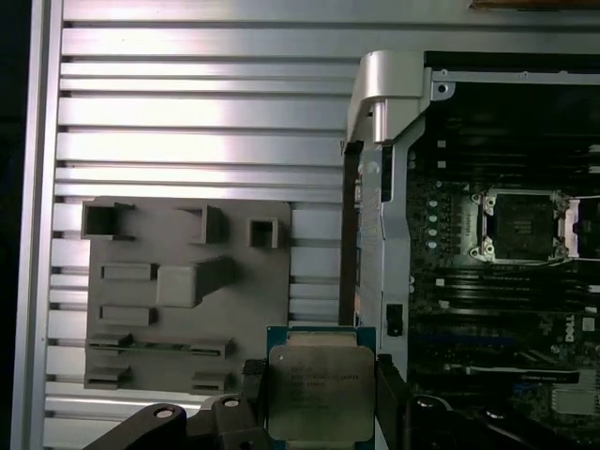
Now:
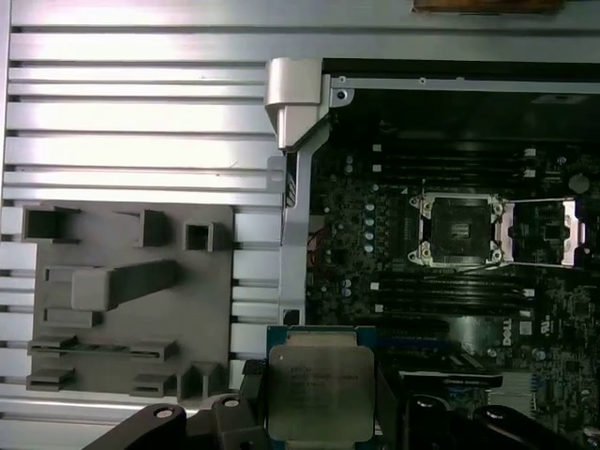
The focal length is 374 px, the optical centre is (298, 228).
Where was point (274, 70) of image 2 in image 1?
[372, 63]
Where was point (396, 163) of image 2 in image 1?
[459, 159]
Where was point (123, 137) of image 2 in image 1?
[177, 133]
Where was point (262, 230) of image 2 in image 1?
[320, 226]
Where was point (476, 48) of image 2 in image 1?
[534, 44]
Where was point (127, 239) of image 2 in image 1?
[183, 236]
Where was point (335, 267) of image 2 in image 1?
hidden
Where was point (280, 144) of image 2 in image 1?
[377, 138]
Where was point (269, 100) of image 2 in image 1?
[367, 93]
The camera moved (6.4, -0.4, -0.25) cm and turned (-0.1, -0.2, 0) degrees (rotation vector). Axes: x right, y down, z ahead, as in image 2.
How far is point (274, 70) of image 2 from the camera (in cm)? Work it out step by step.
Same point in image 1: (372, 63)
Lens distortion: small
Corrected for the turn = (372, 63) rotated by (0.1, 0.2, 0) degrees = (373, 62)
Parallax in x = 373 - 274 = 99 px
Pixels from centre = 373 - 298 = 75 px
Depth = (focal length × move right - pixels from centre × move ahead) / parallax = (374 × 6.4 - 75 × (-0.25)) / 99 = (2393.6 - (-18.75)) / 99 = 2412.35 / 99 = 24.4 cm
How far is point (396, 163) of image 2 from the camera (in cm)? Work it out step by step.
Same point in image 1: (459, 159)
Lens distortion: small
Corrected for the turn = (459, 159) rotated by (0.1, 0.2, 0) degrees = (461, 158)
Parallax in x = 461 - 396 = 65 px
Pixels from centre = 461 - 298 = 163 px
Depth = (focal length × move right - pixels from centre × move ahead) / parallax = (374 × 6.4 - 163 × (-0.25)) / 65 = (2393.6 - (-40.75)) / 65 = 2434.35 / 65 = 37.5 cm
